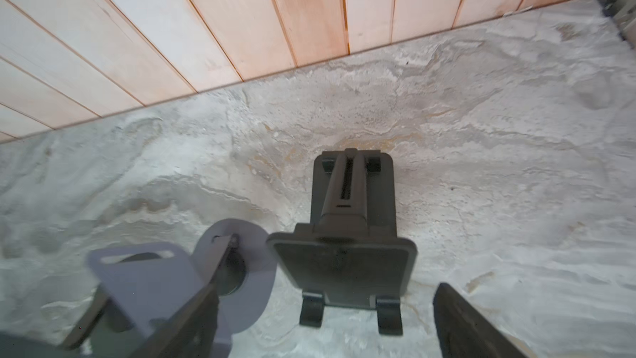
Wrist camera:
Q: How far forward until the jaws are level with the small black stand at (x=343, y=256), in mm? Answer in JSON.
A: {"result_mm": 20}
